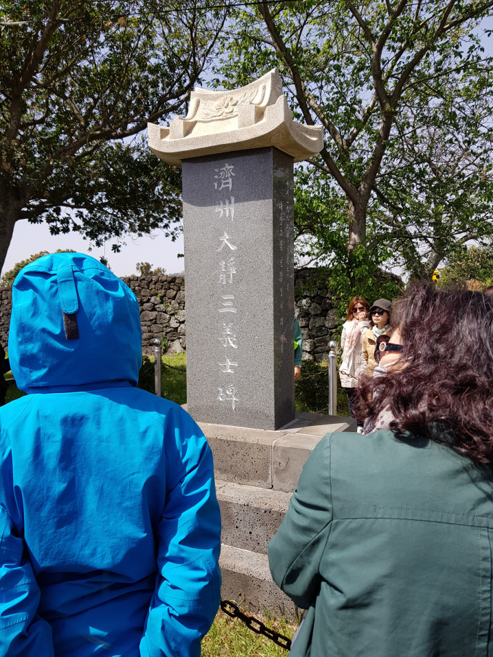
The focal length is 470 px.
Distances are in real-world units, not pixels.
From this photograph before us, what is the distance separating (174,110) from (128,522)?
33.1 ft

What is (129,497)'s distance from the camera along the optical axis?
1038mm

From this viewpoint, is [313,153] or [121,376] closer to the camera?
[121,376]

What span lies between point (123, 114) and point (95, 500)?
32.8 ft

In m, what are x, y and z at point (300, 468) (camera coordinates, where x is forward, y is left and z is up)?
(2.96, -0.34, -0.88)

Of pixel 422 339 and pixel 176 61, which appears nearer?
pixel 422 339

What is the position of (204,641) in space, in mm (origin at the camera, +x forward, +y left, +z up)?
(2316, 209, -1554)

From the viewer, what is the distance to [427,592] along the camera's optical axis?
826mm

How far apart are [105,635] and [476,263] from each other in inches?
498

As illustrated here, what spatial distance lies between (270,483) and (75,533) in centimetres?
223

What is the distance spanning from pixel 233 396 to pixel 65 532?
2.46m

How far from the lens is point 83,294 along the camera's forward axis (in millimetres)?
1103

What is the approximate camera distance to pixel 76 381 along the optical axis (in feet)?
3.60

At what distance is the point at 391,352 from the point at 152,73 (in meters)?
10.1

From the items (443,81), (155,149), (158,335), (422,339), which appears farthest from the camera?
(158,335)

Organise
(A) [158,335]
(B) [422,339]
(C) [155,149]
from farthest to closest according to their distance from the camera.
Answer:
(A) [158,335], (C) [155,149], (B) [422,339]

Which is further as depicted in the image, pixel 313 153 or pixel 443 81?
pixel 443 81

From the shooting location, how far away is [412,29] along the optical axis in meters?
8.04

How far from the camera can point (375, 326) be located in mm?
4973

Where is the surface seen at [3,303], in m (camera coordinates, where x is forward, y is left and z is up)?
(15.82, 8.22, 0.85)

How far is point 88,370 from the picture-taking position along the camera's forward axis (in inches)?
43.3

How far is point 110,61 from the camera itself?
30.5 ft

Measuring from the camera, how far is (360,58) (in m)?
8.20
